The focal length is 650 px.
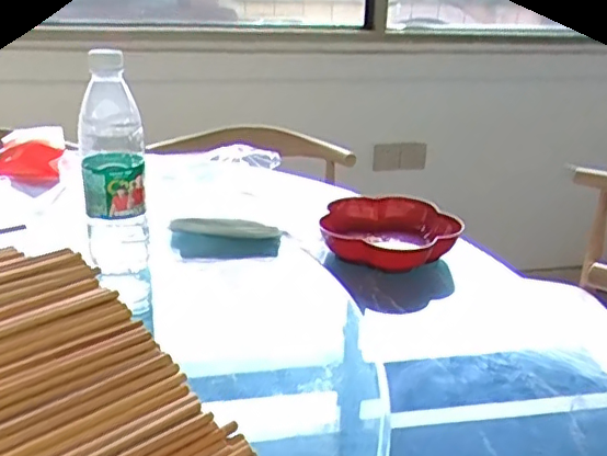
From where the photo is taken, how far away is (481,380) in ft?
1.928

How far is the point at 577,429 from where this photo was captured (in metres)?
0.524

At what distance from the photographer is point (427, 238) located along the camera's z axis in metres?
0.872

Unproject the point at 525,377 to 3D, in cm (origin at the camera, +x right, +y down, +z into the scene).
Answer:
(20.1, 13.5, 58.7)

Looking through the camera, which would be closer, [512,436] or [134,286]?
[512,436]

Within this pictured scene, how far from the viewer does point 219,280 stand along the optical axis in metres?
0.896

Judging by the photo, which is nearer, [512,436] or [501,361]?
[512,436]

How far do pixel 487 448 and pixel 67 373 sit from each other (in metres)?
0.316

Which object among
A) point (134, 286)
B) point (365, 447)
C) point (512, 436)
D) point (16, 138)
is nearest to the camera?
point (365, 447)

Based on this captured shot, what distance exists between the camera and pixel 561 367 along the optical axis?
24.01 inches

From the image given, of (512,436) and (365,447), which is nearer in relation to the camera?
(365,447)

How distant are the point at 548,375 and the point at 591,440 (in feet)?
0.277

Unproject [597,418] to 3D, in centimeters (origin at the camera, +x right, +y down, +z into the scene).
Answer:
(24.4, 15.8, 53.9)

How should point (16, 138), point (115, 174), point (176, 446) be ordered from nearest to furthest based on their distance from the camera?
point (176, 446) < point (115, 174) < point (16, 138)

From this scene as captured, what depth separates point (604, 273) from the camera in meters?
0.936

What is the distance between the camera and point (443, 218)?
2.752ft

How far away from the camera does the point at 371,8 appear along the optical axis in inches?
86.56

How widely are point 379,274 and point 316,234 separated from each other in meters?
0.127

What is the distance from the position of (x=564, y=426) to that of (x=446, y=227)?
0.339 meters

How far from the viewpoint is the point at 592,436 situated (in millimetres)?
516

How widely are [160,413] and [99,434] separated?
0.130ft

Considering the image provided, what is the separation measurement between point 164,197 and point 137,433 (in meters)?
0.560

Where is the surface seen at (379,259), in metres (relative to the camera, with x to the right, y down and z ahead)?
(0.088, 0.036, 0.754)
